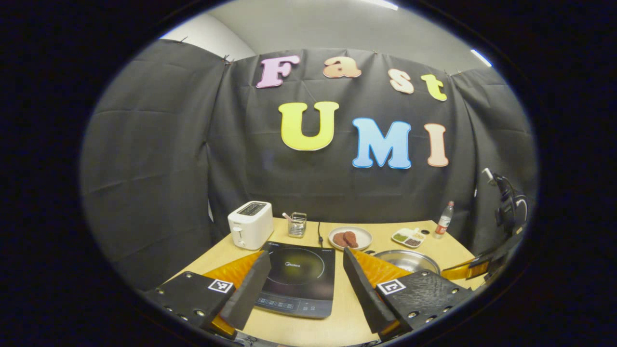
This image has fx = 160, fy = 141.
Need to know if the surface at (305,169) is further from the camera than the surface at (235,265).
A: No B: Yes
B
I need to know if the surface at (355,214) is closer than 2000 millimeters to the camera.
A: Yes B: No
A
How much distance separates the camera from the surface at (302,69)?
A: 476 millimeters B: 275 millimeters C: 159 millimeters D: 822 millimeters
D
Find the distance between the surface at (235,265) and the surface at (295,176).
A: 1447 millimeters B: 481 millimeters C: 277 millimeters D: 834 millimeters
D
In this picture, how far from the camera is the surface at (194,144)?
A: 804 millimeters B: 1260 millimeters
A
How far would I have to move to get from the surface at (302,69) to the surface at (355,214) in a straight line?
A: 2132 millimeters B: 1181 millimeters
B
